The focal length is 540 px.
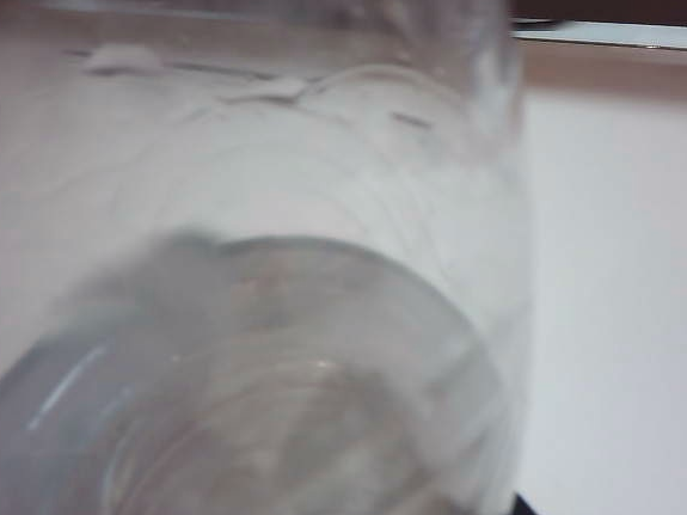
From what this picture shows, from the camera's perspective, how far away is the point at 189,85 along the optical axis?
0.463m

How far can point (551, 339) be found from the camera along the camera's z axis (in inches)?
8.91

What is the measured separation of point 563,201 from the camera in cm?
29.9

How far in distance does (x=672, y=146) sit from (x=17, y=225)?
438mm

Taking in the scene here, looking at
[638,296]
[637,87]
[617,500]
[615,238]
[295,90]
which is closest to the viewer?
[617,500]

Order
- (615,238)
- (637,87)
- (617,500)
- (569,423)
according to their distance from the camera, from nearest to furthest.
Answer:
(617,500), (569,423), (615,238), (637,87)

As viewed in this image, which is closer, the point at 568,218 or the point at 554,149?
the point at 568,218

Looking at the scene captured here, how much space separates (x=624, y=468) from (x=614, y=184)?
177 mm

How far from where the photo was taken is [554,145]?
346mm

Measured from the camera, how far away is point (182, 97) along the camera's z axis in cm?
45.6

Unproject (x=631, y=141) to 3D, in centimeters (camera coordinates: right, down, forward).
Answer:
(18.0, -7.2, 33.8)

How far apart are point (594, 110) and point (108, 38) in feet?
1.304

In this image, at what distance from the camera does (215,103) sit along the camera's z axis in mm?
464

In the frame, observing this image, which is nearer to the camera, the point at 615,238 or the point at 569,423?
the point at 569,423

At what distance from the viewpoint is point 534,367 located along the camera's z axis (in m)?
0.217

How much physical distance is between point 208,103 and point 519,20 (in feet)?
0.949

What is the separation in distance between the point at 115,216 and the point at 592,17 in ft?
1.367

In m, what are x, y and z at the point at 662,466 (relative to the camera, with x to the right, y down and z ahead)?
(0.106, 0.070, 0.180)

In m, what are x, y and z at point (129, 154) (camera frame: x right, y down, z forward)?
(-0.166, -0.080, 0.425)

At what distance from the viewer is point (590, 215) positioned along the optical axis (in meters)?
0.287

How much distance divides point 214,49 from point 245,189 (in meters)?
0.146

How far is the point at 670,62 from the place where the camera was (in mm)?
418

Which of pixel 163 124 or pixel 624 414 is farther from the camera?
pixel 163 124
